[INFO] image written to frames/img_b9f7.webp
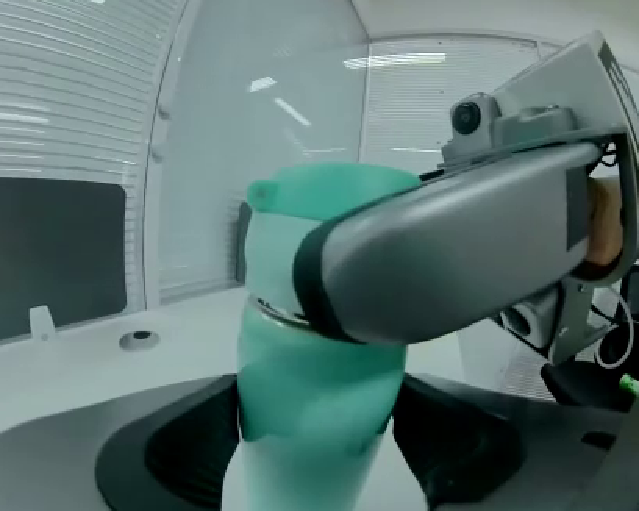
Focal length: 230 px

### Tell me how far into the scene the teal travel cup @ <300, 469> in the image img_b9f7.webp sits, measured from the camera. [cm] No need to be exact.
approximately 6 cm

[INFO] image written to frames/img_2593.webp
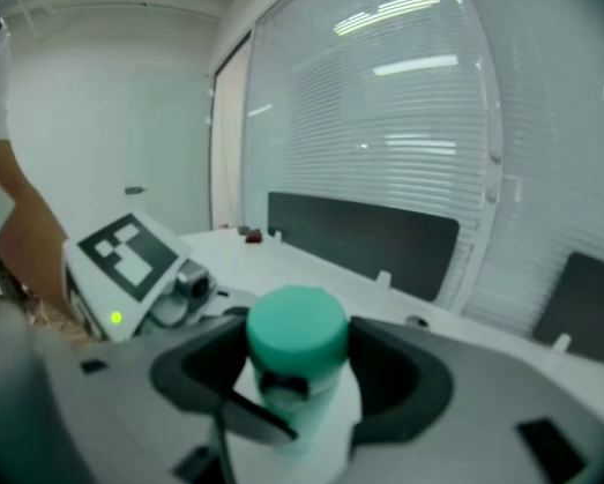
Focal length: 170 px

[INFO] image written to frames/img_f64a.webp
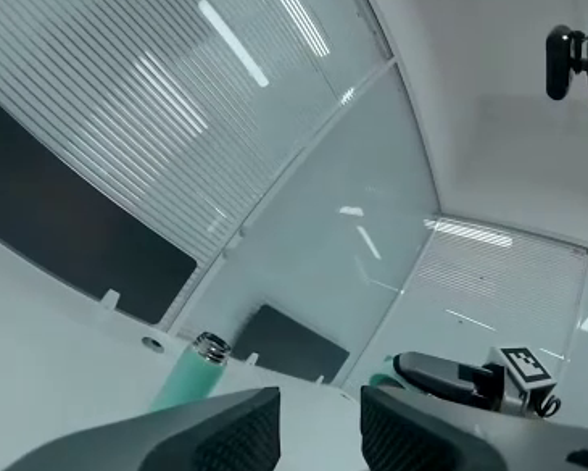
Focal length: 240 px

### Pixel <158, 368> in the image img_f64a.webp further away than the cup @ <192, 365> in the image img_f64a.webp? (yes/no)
yes

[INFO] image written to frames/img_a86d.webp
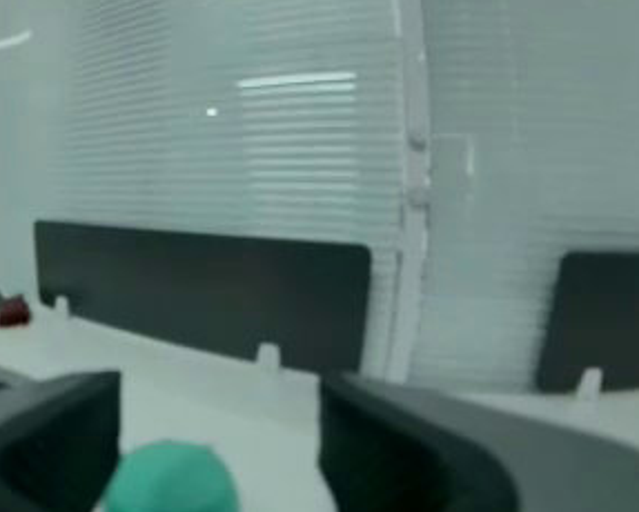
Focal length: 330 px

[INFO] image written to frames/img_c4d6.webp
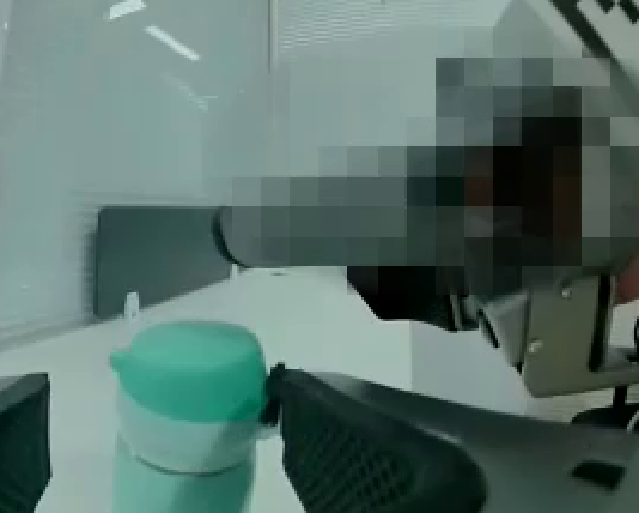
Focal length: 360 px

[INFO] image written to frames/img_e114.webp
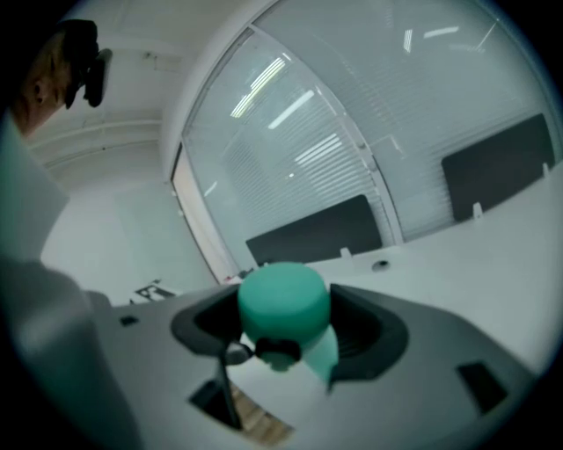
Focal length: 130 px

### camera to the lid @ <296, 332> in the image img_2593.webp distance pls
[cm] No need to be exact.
approximately 9 cm

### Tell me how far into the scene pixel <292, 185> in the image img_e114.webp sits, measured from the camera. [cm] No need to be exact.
approximately 63 cm

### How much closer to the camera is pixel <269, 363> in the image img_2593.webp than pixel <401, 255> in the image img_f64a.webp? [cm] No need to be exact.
148 cm

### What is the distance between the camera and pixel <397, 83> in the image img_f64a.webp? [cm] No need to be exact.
approximately 119 cm

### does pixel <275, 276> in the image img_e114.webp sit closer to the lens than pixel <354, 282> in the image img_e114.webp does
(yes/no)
yes

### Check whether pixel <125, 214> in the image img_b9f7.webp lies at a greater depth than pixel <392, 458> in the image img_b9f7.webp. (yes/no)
yes

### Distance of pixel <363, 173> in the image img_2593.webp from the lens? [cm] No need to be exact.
approximately 54 cm

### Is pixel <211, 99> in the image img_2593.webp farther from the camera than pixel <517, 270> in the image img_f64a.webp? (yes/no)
yes

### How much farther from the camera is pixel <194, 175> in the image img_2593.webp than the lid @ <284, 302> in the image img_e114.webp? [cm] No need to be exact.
160 cm

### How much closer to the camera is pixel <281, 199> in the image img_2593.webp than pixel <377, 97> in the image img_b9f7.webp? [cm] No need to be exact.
62 cm

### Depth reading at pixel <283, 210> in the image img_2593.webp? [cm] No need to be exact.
approximately 80 cm

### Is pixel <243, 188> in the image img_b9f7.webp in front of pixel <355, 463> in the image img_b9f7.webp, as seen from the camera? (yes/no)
no

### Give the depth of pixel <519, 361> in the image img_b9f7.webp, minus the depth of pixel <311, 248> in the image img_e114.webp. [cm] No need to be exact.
48 cm

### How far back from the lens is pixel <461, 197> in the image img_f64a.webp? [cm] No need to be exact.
approximately 175 cm

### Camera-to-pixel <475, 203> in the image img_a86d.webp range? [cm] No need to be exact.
approximately 55 cm

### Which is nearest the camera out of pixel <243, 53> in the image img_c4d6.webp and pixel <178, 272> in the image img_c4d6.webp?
pixel <178, 272> in the image img_c4d6.webp

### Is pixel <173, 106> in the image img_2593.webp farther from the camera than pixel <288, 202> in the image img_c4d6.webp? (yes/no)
yes

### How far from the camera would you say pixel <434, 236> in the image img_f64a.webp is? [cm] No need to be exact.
approximately 176 cm

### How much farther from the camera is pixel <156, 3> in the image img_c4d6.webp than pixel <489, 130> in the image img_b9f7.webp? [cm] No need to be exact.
63 cm

